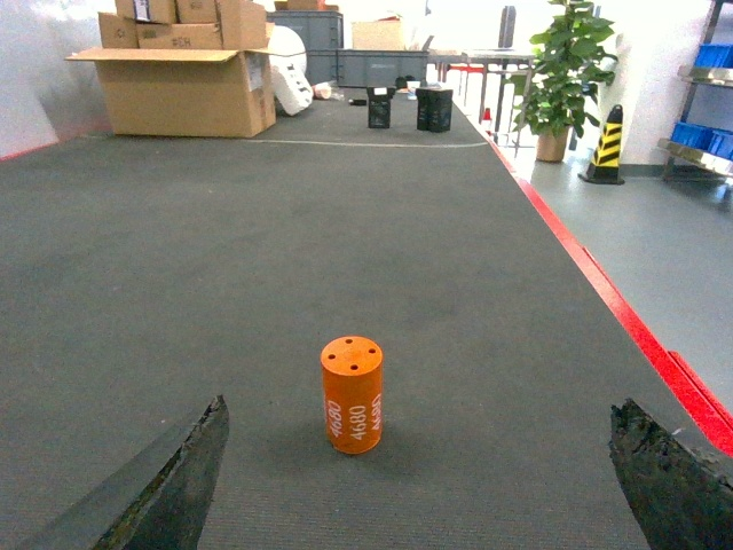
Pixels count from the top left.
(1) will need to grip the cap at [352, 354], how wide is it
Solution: 4.3 cm
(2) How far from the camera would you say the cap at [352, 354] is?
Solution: 32.5 cm
